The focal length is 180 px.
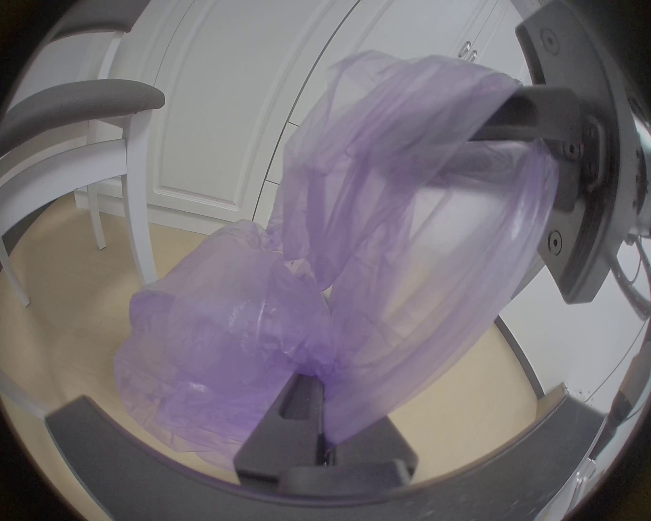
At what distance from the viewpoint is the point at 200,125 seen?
1.091 ft

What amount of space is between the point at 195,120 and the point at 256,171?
0.232 meters

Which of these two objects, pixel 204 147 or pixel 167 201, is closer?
pixel 204 147

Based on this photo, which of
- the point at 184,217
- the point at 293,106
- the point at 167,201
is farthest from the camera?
the point at 184,217

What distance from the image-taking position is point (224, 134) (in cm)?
37.2

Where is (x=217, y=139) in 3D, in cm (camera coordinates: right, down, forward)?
(-29.5, -33.4, 37.4)

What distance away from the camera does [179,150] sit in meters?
0.354

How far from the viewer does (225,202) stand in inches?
19.94

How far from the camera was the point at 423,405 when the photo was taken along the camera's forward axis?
421 mm

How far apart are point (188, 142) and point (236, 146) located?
14.5 centimetres

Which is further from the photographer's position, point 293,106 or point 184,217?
point 184,217

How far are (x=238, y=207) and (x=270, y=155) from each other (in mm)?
198

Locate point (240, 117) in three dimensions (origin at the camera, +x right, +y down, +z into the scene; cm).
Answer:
(-22.3, -37.9, 35.4)

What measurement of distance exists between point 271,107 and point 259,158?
0.146 m

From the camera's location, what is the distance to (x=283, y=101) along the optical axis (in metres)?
0.355

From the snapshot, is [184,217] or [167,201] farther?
[184,217]

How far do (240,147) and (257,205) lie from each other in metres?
0.190

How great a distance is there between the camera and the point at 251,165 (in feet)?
1.489

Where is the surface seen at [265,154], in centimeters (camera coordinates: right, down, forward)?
(-17.0, -30.7, 44.3)

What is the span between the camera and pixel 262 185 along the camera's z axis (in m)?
0.505

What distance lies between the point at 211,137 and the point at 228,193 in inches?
6.91

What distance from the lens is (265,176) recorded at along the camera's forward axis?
489 mm

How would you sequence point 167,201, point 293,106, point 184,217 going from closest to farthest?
point 293,106
point 167,201
point 184,217
